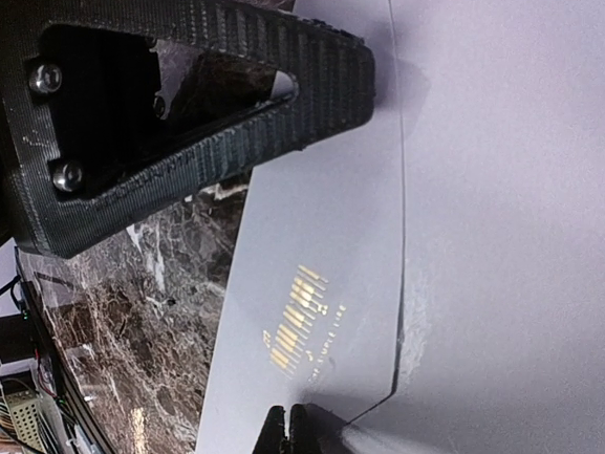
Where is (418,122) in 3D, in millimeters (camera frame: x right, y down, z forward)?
(23, -21, 68)

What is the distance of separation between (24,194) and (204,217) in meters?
0.062

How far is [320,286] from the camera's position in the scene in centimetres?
8.7

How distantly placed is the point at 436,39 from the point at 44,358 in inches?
18.95

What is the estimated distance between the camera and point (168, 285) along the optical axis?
135 millimetres

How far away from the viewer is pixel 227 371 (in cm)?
11.5

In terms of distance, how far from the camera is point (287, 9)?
8.8cm

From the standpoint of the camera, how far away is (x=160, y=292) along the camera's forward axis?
0.457 ft

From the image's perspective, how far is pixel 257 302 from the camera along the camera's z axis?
4.04 inches

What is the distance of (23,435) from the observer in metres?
0.523

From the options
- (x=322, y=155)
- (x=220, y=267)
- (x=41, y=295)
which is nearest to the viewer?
(x=322, y=155)

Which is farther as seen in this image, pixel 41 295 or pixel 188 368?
pixel 41 295

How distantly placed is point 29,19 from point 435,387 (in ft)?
0.355

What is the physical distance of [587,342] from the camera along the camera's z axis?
4.8 cm

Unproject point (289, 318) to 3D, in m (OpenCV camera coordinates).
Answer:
(-0.003, 0.025, 0.095)

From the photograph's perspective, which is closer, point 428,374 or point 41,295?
point 428,374

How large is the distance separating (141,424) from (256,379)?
5.07 inches

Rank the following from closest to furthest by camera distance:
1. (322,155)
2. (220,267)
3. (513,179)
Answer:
(513,179) → (322,155) → (220,267)

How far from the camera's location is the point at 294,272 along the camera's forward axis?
0.093 metres

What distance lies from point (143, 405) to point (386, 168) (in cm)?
18.2

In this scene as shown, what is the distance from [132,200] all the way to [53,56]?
3.4cm

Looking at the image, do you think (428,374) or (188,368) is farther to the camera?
(188,368)

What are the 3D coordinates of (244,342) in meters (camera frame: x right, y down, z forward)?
(-0.018, 0.036, 0.108)
